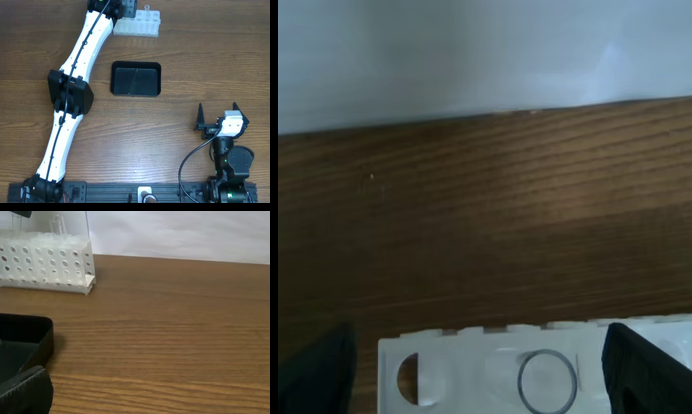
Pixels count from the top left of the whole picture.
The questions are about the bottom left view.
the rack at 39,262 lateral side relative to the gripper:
left
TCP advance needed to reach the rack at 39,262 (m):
0.346
